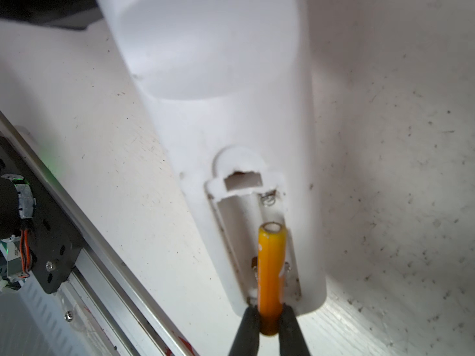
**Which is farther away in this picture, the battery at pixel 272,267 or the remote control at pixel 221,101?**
The battery

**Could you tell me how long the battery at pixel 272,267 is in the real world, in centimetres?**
4.5 cm

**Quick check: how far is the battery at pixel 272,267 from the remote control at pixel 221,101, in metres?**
0.053 m

